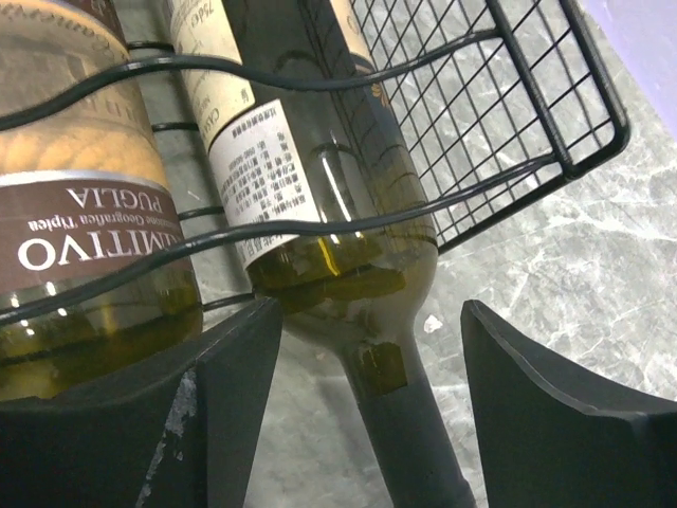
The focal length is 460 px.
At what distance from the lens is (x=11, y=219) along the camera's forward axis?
0.123m

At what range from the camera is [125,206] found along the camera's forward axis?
138mm

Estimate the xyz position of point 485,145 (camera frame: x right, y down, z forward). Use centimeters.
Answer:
(9.2, -6.8, 28.0)

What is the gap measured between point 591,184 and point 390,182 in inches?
8.14

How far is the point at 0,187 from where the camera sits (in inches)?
4.90

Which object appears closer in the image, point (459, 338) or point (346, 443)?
point (346, 443)

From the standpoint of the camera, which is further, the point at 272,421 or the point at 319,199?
the point at 272,421

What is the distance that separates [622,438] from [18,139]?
15.0cm

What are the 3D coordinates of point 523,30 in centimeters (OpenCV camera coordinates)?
(13.4, -16.2, 31.8)

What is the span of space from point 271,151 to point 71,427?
0.112 metres

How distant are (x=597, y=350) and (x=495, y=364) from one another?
0.206 meters

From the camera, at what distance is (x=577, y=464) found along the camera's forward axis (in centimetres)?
5.7

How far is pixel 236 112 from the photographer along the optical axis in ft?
0.524

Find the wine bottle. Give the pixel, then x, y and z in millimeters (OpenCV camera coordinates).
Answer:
(322, 191), at (-5, -20, 151)

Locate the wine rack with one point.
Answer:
(520,138)

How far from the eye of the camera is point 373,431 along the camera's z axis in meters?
0.165

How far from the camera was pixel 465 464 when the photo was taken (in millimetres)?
223

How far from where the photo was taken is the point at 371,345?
161 mm

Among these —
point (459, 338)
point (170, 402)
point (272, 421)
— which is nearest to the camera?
point (170, 402)
